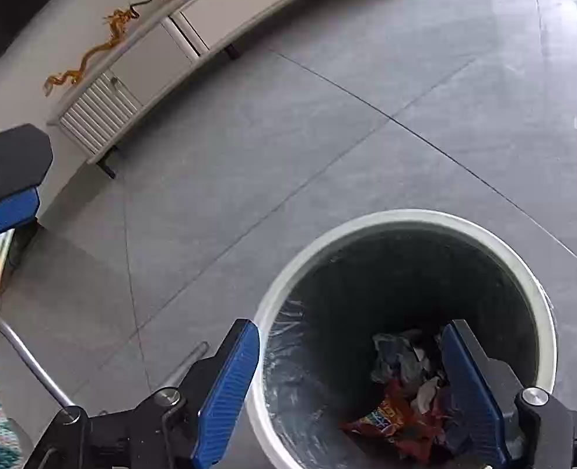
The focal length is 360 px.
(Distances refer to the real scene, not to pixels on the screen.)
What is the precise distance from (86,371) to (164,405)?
1.036m

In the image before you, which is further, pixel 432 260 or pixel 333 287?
pixel 333 287

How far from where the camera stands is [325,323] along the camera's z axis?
370 mm

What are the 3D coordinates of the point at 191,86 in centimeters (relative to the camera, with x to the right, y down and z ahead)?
(-45.5, -65.4, 148.4)

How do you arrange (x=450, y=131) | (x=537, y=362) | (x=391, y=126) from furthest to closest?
(x=391, y=126) → (x=450, y=131) → (x=537, y=362)

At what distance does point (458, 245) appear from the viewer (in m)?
0.279

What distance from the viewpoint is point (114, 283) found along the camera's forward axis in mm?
991

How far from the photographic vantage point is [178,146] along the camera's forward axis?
3.974 feet

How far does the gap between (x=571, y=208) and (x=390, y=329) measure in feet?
1.219

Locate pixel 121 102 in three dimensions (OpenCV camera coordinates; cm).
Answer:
(-68.5, -51.3, 125.4)

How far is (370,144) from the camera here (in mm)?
747

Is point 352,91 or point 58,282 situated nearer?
point 352,91

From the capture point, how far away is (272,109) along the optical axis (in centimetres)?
102.3

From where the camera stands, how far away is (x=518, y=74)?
64.2 cm

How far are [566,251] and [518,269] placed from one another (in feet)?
1.033

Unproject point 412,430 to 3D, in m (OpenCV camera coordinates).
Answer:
(0.120, 0.204, 0.316)

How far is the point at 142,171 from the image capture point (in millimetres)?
1278

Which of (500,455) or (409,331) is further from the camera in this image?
(409,331)

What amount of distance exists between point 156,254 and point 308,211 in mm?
466

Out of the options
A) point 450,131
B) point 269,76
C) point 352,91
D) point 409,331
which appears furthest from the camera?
point 269,76

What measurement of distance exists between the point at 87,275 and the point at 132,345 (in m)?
0.465

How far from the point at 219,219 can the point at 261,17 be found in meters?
0.925

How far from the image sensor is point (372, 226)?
0.317 metres
